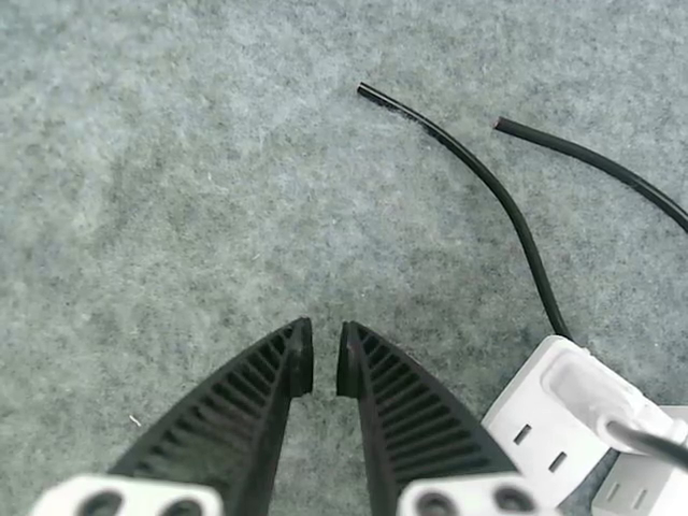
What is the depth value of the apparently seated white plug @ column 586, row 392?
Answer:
~0.143 m.
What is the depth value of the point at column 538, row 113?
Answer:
~0.198 m.
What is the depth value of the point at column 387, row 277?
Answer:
~0.171 m.
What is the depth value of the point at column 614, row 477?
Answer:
~0.166 m.
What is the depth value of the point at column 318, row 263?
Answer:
~0.167 m.
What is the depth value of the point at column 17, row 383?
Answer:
~0.142 m.
